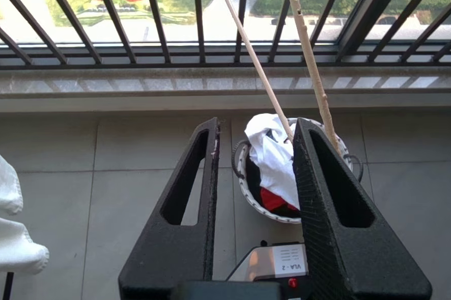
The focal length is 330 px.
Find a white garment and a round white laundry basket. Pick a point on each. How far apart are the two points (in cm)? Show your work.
White garment: at (271, 151), depth ~ 109.1 cm
Round white laundry basket: at (275, 217), depth ~ 109.2 cm
Offset across the image ~ 21.8 cm
Depth offset = 109.2 - 109.1 = 0.1 cm
Straight-line distance = sqrt(offset across the image**2 + depth offset**2) = sqrt(21.8**2 + 0.1**2) = 21.8 cm
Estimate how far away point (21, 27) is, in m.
1.12
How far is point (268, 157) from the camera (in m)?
1.09
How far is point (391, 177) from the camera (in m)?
1.48
